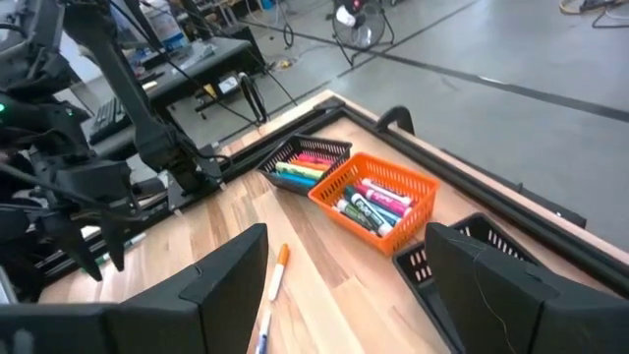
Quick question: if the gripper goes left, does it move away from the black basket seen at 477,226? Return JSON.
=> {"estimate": true}
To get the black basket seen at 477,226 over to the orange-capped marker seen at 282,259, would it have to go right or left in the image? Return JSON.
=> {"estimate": "left"}
